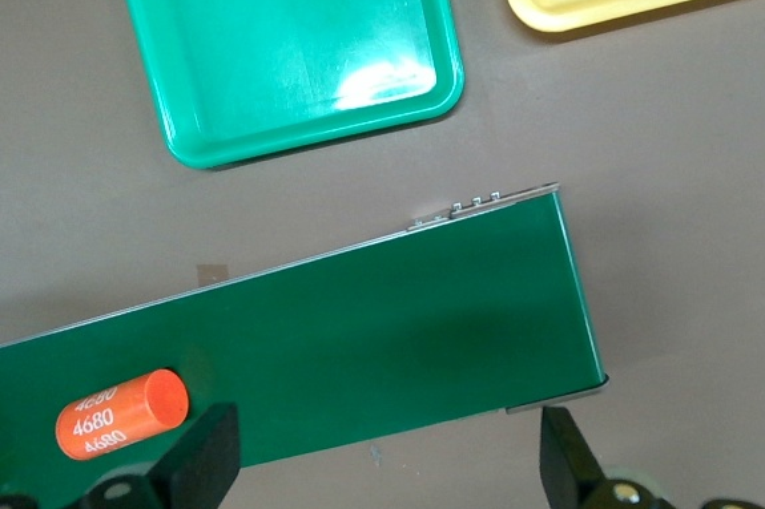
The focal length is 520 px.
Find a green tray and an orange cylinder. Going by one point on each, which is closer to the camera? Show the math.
Green tray: pixel (297, 29), depth ≈ 42.7 cm
Orange cylinder: pixel (147, 406), depth ≈ 37.8 cm
Depths: 37.8 < 42.7
Closer: orange cylinder
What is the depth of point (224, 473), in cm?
13.9
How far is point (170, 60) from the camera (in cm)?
42.9
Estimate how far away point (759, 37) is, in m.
0.402
